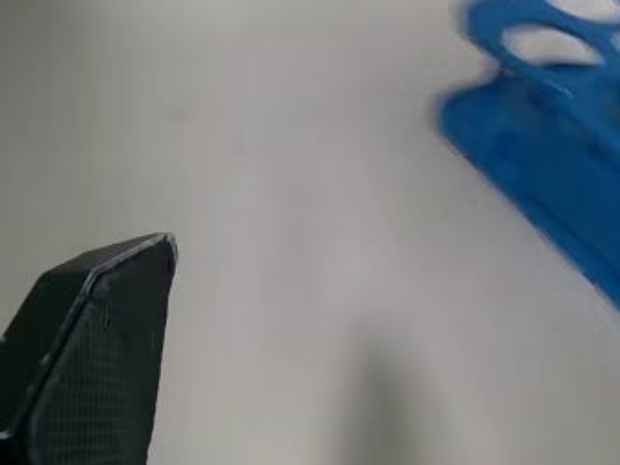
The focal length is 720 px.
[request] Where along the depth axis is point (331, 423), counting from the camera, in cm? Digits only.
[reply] 16.9
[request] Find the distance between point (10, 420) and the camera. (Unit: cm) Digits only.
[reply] 6.1
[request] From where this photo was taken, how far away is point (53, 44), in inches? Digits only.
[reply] 10.6
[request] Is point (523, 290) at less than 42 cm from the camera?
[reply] Yes.
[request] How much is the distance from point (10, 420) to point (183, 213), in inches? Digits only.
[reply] 6.1
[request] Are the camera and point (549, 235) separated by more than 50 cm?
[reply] No.
